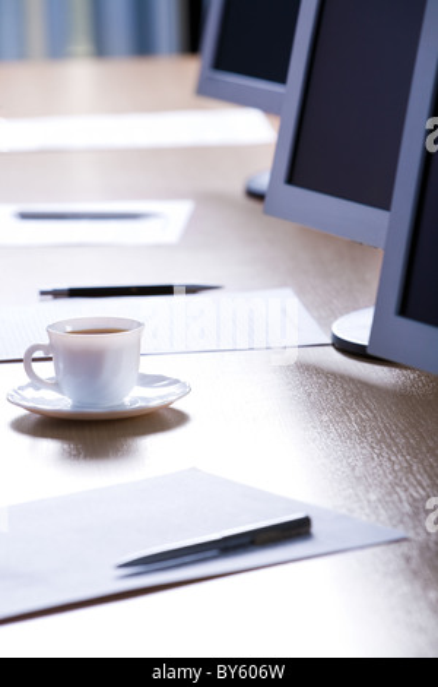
width of the white coffee cup near (91, 360) in scene	0.3 ft.
depth of the cup handle near (31, 366)	4.6 ft.
measured depth of the white saucer near (129, 408)	4.5 ft.
the black pen near (221, 544) or the cup rim near (95, 325) nearer camera	The black pen.
